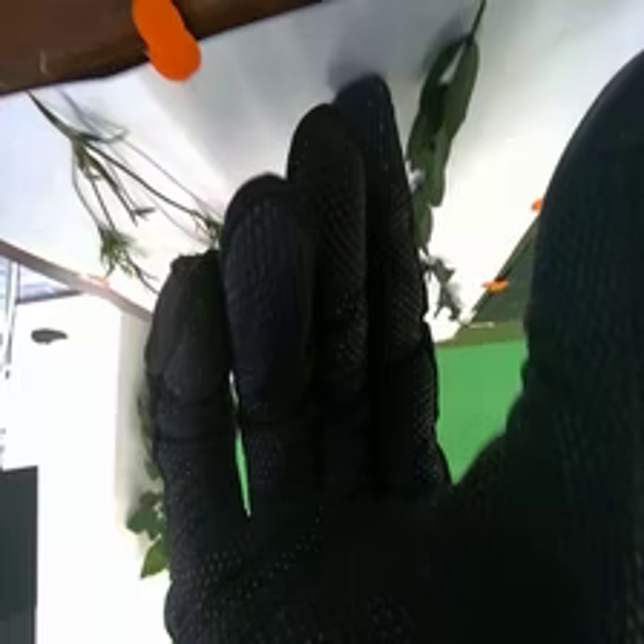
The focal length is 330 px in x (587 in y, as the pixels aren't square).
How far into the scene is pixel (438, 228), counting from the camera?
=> 20 centimeters
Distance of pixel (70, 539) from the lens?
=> 244 centimeters
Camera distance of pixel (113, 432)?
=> 267 centimeters
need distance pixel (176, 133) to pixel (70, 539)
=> 313 centimeters
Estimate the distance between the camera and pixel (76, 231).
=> 18 centimeters
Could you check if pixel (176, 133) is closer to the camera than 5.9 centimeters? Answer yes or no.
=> No
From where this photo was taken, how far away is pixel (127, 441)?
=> 273 centimeters
